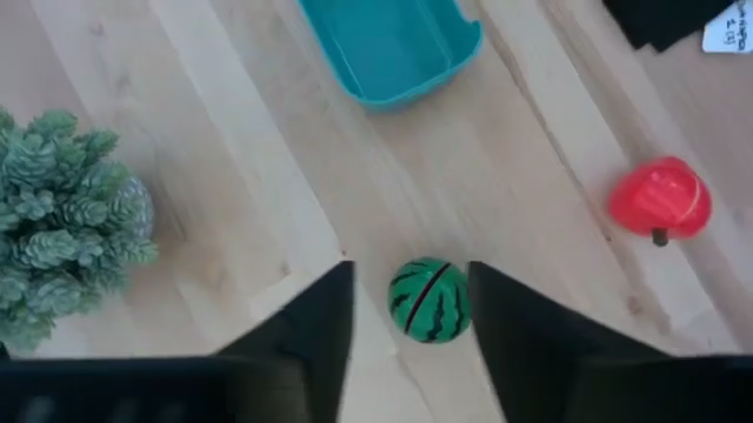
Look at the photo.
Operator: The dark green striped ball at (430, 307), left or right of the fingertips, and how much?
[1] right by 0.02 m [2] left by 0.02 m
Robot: [1] right by 0.02 m
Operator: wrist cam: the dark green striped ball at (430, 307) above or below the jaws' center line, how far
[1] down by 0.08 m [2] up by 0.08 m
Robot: [1] down by 0.08 m
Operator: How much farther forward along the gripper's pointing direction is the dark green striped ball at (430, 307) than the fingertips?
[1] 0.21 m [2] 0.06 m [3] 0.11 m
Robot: [3] 0.11 m
